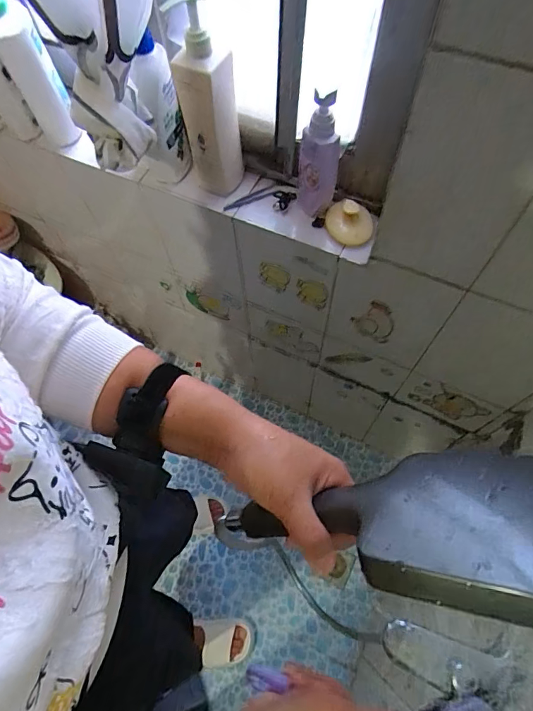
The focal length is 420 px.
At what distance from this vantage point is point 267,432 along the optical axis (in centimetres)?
32.7

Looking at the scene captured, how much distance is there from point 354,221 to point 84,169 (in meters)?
0.542

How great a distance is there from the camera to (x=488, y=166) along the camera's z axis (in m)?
0.483

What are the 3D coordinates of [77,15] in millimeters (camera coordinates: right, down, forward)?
(-216, -389, 485)

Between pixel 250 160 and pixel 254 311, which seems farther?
pixel 254 311

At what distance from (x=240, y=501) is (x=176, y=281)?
0.754m

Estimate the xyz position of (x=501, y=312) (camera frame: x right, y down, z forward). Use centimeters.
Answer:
(35.9, -6.5, 64.7)

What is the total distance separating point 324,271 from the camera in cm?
77.0

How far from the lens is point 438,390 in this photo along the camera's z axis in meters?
0.933

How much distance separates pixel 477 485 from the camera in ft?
0.823

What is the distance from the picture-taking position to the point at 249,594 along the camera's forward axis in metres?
1.310

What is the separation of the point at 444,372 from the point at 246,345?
550 millimetres

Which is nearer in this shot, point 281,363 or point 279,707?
point 279,707

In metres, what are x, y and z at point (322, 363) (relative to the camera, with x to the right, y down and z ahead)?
(0.145, 0.021, 1.100)

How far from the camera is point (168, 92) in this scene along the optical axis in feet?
2.144

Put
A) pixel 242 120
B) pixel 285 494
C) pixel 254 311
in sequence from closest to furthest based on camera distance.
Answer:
pixel 285 494
pixel 242 120
pixel 254 311

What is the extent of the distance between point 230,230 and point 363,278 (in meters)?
0.261

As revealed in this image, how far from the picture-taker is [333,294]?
820mm

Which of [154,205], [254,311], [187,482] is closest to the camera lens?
[154,205]

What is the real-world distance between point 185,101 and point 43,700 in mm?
697

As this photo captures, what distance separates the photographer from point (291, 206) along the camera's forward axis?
0.751 metres

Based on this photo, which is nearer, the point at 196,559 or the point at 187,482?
the point at 196,559

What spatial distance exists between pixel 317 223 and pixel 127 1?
396 mm
